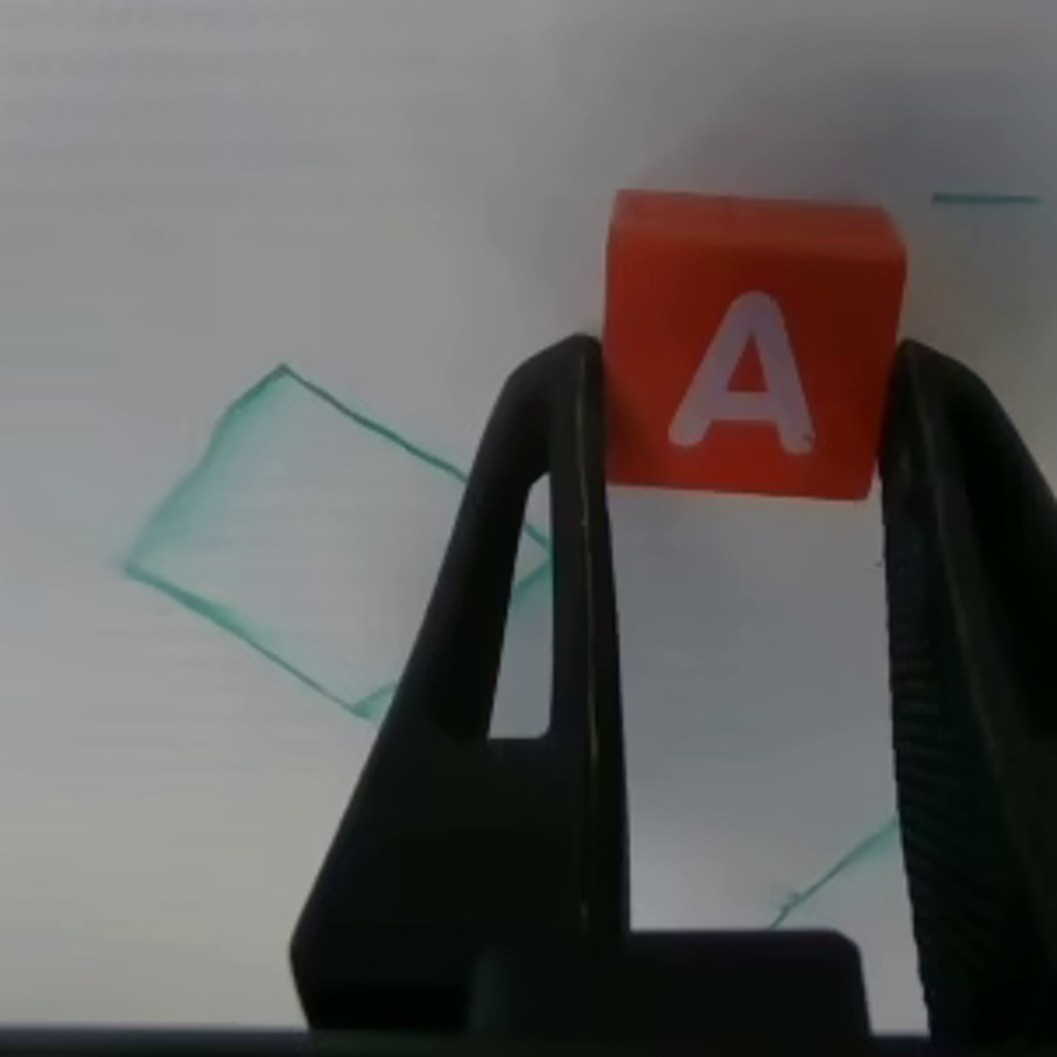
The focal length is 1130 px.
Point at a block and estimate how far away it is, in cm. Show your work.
Position in the image: (754, 285)
Edges: (742, 492), (760, 199)
Span in the image = √((760 − 742)² + (492 − 199)²) = 294 px
Actual span ≈ 3.2 cm
Depth = focal length × actual span ÷ span in the image = 1130 × 3.2 ÷ 294 = 12.3 cm
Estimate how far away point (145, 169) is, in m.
0.124
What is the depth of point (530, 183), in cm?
12.4
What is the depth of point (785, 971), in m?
0.063
